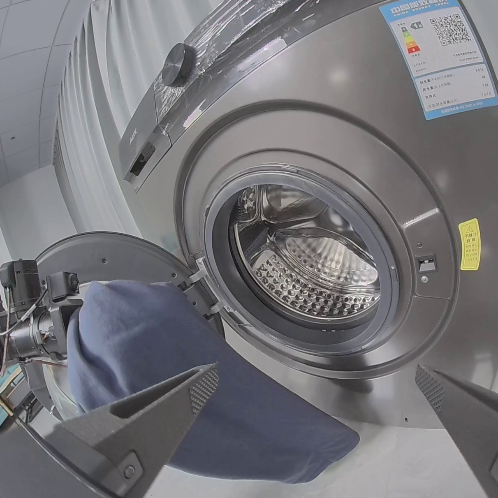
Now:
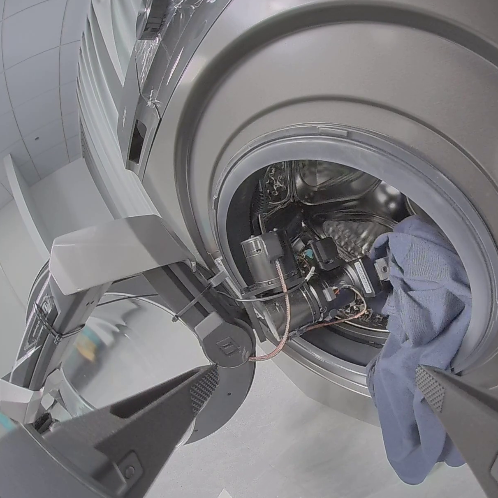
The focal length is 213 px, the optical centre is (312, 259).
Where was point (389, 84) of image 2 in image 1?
[318, 145]
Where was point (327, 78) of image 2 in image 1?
[287, 139]
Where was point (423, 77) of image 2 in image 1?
[335, 142]
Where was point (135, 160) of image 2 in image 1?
[136, 173]
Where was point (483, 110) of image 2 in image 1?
[366, 158]
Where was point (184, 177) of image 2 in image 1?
[181, 192]
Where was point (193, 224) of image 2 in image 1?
[181, 231]
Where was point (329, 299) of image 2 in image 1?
moved
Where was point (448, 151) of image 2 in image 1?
[349, 180]
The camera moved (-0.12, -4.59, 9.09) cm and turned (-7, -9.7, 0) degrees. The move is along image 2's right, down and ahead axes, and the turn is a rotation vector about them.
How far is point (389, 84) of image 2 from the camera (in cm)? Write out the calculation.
In image 1: (318, 145)
Lens distortion: too large to triangulate
Estimated depth ≈ 8.8 cm
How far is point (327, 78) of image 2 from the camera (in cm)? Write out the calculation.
In image 1: (287, 139)
Lens distortion: too large to triangulate
Estimated depth ≈ 10.0 cm
